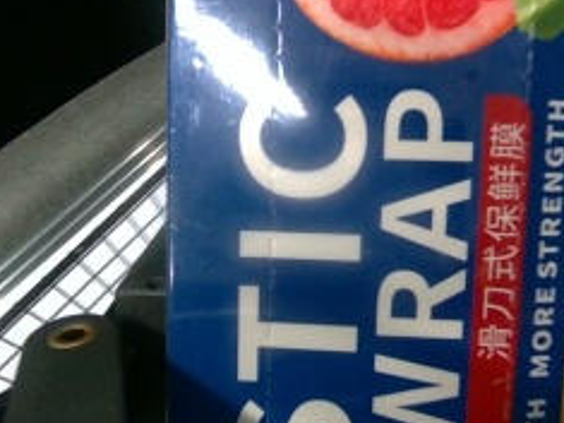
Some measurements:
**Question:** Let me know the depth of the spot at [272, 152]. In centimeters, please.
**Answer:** 5.4 cm

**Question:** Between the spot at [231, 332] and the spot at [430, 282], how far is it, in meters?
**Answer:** 0.023 m

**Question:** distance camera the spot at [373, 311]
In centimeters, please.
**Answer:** 5.6 cm

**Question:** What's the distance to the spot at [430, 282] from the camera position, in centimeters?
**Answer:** 5.5 cm

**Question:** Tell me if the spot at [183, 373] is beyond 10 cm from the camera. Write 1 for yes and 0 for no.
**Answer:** 0

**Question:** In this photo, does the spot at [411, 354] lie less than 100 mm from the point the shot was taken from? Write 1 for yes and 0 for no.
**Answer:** 1

